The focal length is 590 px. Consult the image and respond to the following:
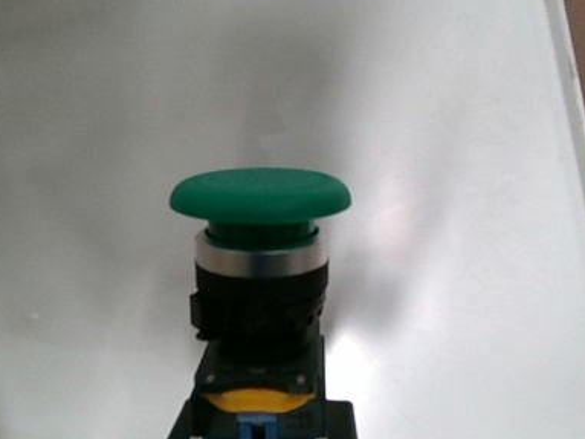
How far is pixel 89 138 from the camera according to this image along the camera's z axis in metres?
0.194

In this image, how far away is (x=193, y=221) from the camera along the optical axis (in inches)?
7.75

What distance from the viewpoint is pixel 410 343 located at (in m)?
0.202

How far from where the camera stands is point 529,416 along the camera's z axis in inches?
8.09

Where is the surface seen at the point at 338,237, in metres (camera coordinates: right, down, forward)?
(0.015, 0.006, 0.198)

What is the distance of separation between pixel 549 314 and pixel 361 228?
0.072 m

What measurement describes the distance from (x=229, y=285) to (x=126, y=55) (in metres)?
0.105

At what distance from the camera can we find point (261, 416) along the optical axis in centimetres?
11.6

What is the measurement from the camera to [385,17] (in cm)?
18.9

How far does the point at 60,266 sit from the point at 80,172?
3.2cm

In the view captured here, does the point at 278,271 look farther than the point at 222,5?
No

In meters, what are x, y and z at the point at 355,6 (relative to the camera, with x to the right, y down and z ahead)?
(0.020, -0.068, 0.189)

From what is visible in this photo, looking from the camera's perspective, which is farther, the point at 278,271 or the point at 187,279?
the point at 187,279

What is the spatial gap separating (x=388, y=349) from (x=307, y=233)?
3.66 inches

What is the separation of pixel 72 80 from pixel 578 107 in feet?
0.544

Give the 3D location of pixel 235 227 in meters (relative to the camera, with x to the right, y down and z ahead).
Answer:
(-0.011, 0.002, 0.121)

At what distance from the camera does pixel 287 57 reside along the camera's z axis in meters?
0.191

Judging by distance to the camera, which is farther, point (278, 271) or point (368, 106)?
point (368, 106)

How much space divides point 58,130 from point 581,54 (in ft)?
0.712

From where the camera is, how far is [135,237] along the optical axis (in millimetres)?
197

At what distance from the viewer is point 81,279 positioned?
19.9 centimetres
